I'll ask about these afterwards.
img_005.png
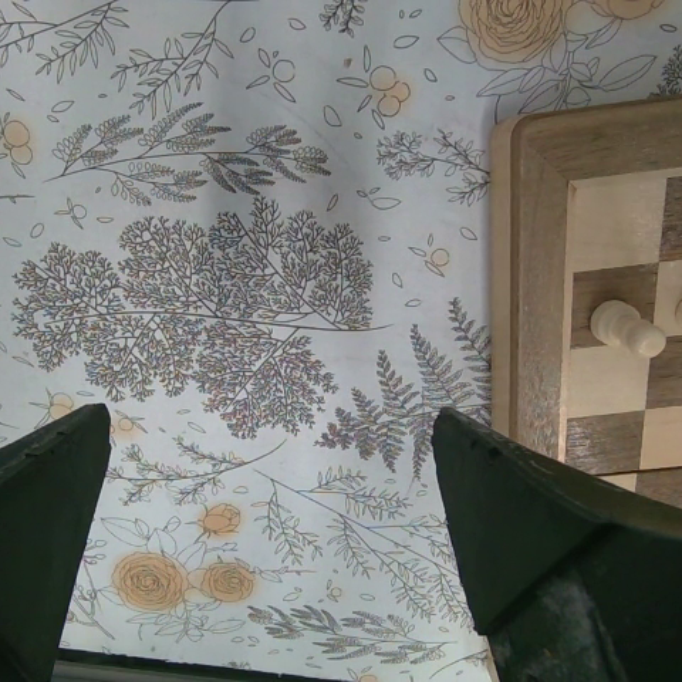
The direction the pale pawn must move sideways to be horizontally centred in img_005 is left.
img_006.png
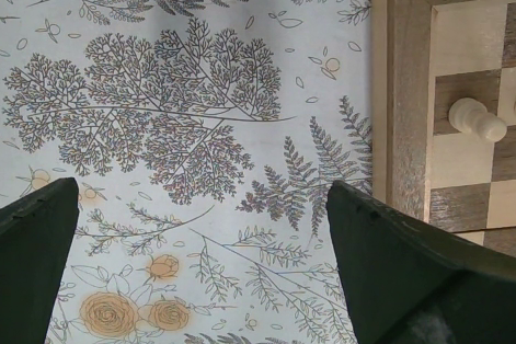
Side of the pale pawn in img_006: right.
